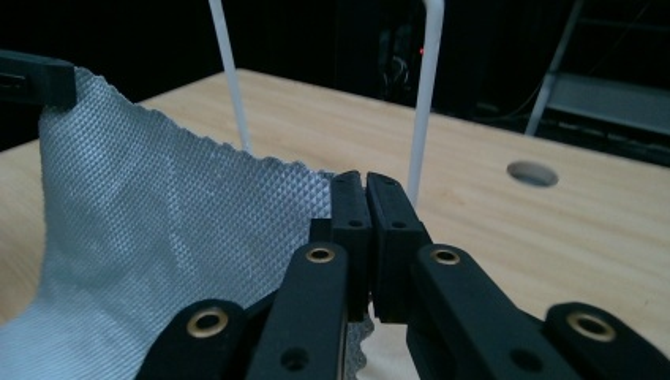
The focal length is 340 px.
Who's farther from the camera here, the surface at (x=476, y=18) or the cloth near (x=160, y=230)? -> The surface at (x=476, y=18)
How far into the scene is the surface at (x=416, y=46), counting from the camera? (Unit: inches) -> Roughly 74.5 in
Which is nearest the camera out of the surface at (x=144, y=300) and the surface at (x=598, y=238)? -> The surface at (x=144, y=300)
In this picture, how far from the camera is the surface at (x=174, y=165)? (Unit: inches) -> Roughly 6.7 in
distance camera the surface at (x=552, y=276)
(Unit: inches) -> Roughly 10.0 in
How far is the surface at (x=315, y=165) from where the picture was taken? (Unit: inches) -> Roughly 15.1 in
